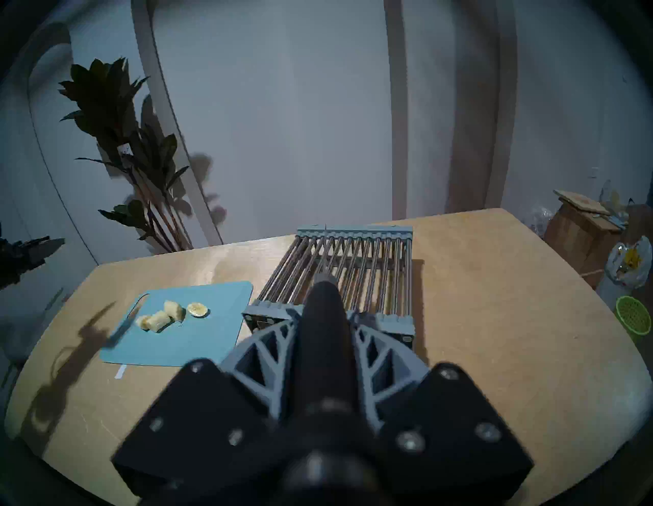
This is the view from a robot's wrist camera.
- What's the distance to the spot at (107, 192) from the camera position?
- About 1642 mm from the camera.
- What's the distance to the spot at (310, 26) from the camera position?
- About 1059 mm from the camera.
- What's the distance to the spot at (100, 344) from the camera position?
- About 412 mm from the camera.
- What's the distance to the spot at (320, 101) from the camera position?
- About 1282 mm from the camera.
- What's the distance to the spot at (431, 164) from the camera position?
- About 1667 mm from the camera.
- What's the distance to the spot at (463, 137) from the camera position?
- About 1558 mm from the camera.
